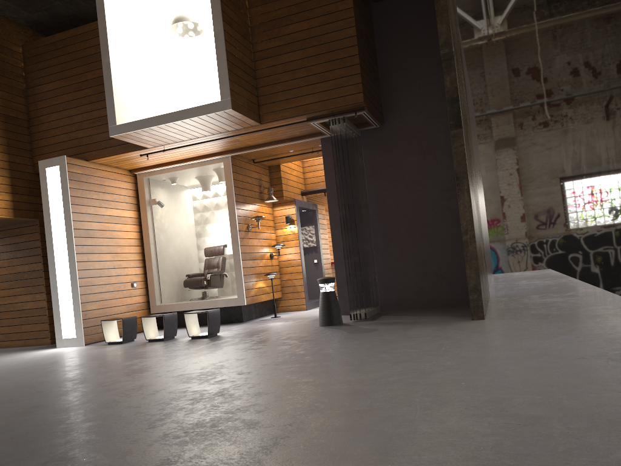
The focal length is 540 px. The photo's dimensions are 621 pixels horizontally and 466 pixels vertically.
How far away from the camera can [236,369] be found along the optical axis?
4.82 metres

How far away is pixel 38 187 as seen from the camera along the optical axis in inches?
377

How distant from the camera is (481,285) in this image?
6.69m

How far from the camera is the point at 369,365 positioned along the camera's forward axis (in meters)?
4.34

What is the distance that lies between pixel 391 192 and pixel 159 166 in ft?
14.1

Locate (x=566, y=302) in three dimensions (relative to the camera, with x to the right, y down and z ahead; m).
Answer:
(3.51, 0.58, 7.36)

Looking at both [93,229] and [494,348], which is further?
[93,229]

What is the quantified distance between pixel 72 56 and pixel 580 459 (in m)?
9.75

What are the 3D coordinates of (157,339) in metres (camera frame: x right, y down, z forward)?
(-2.30, 1.19, 8.06)

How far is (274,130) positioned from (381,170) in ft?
6.17

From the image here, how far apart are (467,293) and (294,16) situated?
492 centimetres

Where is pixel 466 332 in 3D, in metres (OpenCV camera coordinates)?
(1.62, 0.75, 5.60)

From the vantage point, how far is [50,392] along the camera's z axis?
468 centimetres

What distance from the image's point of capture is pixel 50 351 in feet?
27.2

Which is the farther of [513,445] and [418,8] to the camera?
[418,8]

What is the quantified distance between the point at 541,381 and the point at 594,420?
0.80 meters

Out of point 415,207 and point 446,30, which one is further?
point 415,207

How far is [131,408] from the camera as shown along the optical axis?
146 inches

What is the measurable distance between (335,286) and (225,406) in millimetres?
12816

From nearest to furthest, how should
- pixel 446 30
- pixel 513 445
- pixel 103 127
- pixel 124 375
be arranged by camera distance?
pixel 513 445, pixel 124 375, pixel 446 30, pixel 103 127

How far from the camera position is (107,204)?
373 inches

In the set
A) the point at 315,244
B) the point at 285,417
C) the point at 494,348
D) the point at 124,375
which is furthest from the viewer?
the point at 315,244

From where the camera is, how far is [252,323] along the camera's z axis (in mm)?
9482
